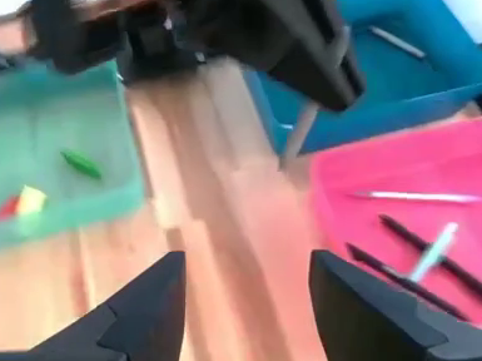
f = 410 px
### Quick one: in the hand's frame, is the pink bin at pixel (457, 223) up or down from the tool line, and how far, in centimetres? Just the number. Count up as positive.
-12.1

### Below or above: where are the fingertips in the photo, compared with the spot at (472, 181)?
below

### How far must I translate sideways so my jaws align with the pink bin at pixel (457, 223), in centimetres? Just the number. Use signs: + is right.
24.7

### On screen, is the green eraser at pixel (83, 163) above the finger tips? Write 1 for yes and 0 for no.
1

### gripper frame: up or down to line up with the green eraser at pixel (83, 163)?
down

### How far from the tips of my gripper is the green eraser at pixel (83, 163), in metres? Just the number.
0.389

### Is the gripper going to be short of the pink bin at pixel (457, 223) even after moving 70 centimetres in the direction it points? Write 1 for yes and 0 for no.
0

